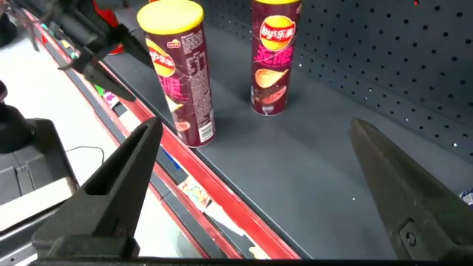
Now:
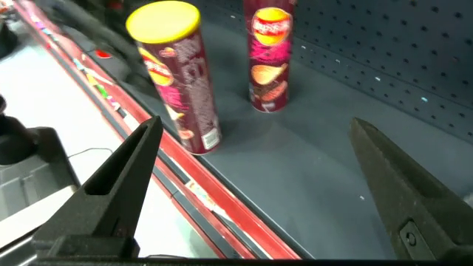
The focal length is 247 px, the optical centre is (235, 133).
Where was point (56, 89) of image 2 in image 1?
[49, 84]
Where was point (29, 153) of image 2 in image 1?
[25, 143]
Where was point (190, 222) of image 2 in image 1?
[178, 224]
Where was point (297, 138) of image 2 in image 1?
[294, 141]
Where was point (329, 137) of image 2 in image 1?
[325, 141]
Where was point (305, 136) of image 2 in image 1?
[302, 139]
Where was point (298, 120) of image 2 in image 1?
[296, 124]
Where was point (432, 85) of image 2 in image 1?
[421, 97]
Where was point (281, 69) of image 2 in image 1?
[282, 73]
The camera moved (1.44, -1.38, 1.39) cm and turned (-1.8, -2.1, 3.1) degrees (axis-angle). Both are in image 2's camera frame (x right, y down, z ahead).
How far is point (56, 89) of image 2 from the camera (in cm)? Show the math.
Match in image 1: (49, 84)
Lens distortion: small
Corrected for the turn = (49, 84) rotated by (1.8, 2.1, -3.1) degrees = (59, 87)
Disparity in x = 59 - 56 = 3 px, too small to triangulate
Depth by eye: about 192.5 cm
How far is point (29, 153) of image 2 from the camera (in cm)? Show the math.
Match in image 1: (25, 143)
Lens distortion: small
Corrected for the turn = (25, 143) rotated by (1.8, 2.1, -3.1) degrees = (41, 146)
Disparity in x = 41 - 29 = 12 px
Pixels from centre = 41 - 235 = -194 px
Depth = (focal length * move right - pixels from centre * move ahead) / disparity = (247 * 1.44 - (-194) * 1.39) / 12 = (355.68 - (-269.66)) / 12 = 625.34 / 12 = 52.1 cm
